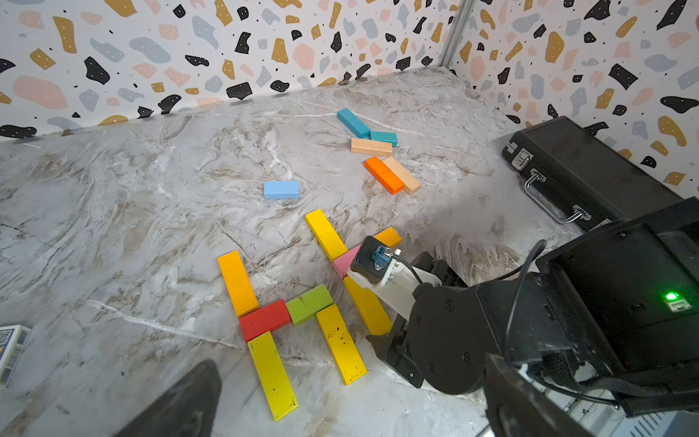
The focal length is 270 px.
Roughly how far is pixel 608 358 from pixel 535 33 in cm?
79.9

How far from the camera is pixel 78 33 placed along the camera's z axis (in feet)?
1.418

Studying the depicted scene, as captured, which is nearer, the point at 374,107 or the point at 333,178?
the point at 333,178

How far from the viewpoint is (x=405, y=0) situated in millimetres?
685

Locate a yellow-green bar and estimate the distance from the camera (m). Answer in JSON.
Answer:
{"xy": [272, 374], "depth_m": 0.312}

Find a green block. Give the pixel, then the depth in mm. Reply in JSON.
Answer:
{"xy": [308, 303], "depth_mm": 362}

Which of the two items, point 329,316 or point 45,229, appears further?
point 45,229

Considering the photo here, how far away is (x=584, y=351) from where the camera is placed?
151mm

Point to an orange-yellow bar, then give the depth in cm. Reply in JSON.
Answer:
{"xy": [237, 282], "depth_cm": 36.7}

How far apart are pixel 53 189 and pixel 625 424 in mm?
888

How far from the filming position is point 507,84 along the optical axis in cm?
76.3

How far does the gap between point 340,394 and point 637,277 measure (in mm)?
297

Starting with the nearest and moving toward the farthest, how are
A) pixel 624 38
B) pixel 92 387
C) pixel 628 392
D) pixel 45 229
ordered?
pixel 628 392, pixel 92 387, pixel 45 229, pixel 624 38

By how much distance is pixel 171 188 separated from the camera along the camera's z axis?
0.454 meters

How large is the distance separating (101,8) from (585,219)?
90.8 centimetres

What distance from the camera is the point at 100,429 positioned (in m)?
0.277

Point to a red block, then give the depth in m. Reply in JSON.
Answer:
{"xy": [264, 321], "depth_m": 0.342}

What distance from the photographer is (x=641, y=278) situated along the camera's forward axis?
0.146 meters

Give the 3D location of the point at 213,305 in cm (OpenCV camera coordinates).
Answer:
(-18.3, 11.0, 35.8)

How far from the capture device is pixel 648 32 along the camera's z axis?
524 mm

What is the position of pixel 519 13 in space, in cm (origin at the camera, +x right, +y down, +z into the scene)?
(44.1, -49.8, 69.5)
